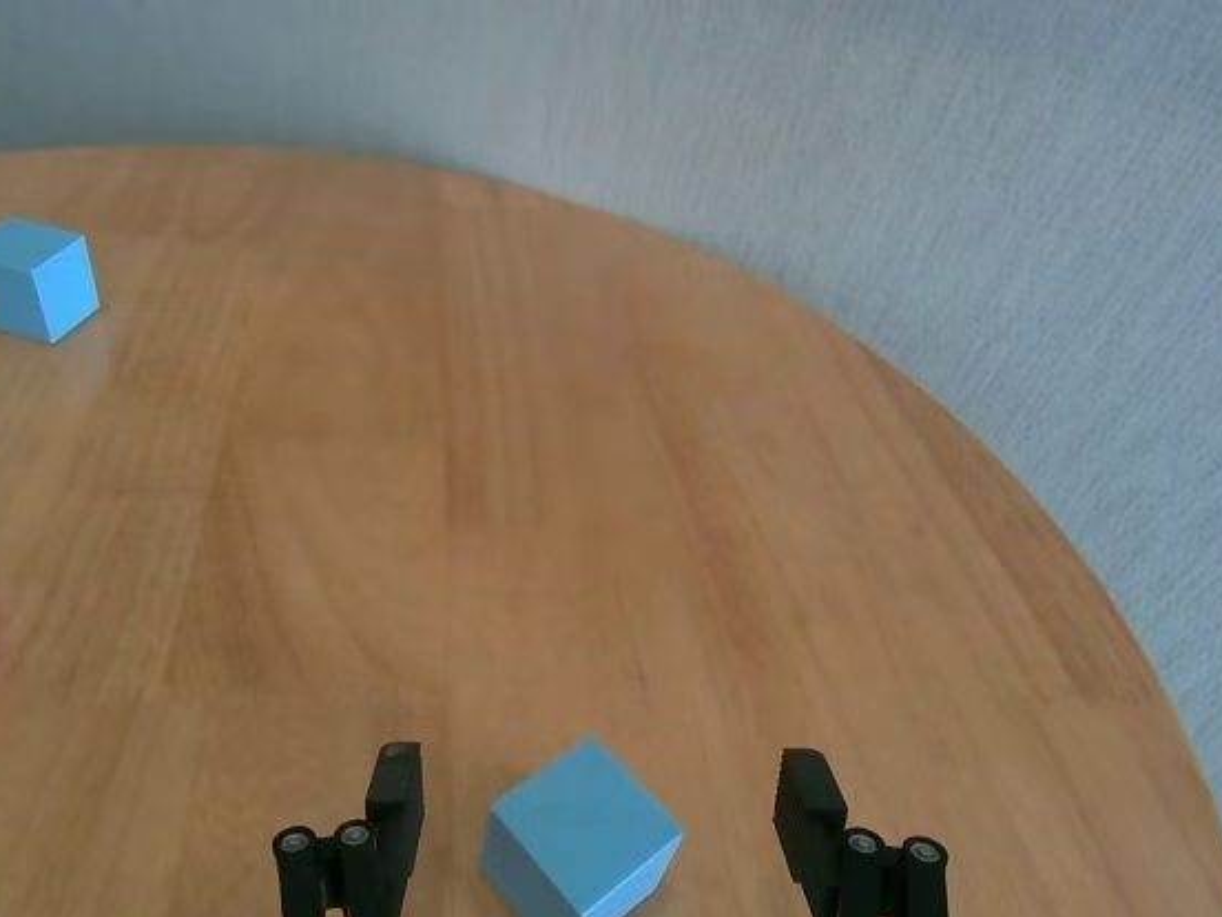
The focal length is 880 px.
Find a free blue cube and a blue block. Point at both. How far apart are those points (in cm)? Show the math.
Free blue cube: at (25, 266), depth ≈ 30.2 cm
Blue block: at (581, 842), depth ≈ 18.2 cm
Difference across the image ≈ 24.6 cm
Depth difference = 30.2 - 18.2 = 12.0 cm
Straight-line distance = √(difference across the image² + depth difference²) = √(24.6² + 12.0²) = 27.4 cm
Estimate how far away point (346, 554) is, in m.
0.27
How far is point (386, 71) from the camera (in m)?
0.47
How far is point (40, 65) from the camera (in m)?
0.56
